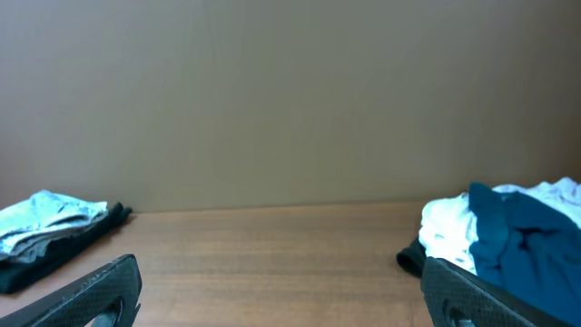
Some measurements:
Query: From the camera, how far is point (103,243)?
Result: 60.6 cm
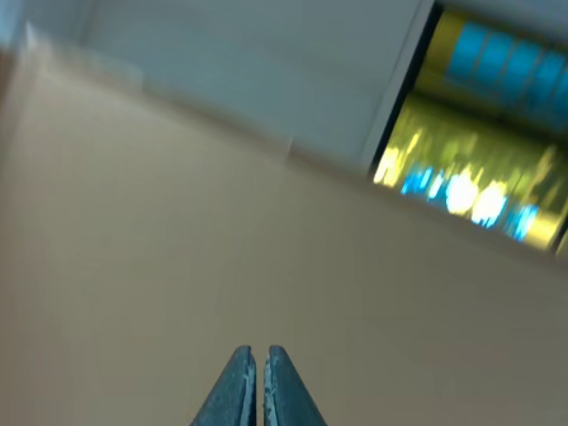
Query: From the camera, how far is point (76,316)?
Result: 64.9 cm
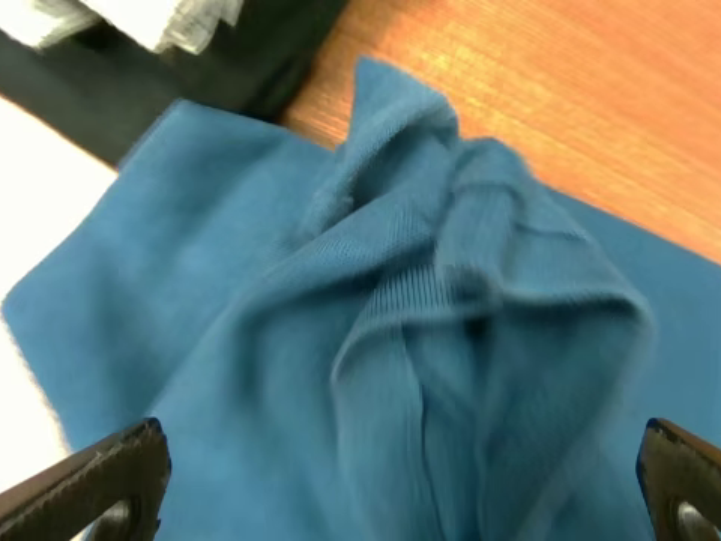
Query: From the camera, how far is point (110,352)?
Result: 18.6 cm
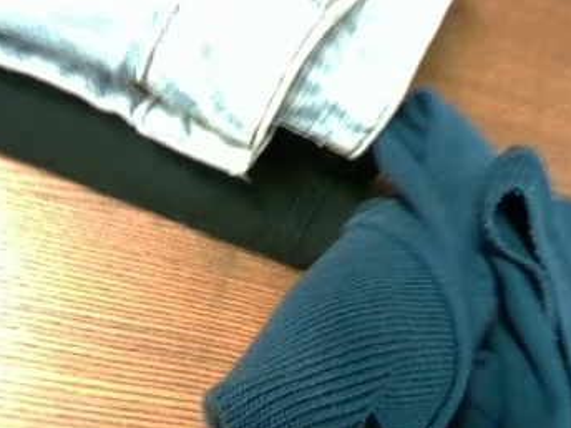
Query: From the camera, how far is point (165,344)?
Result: 21.4 cm
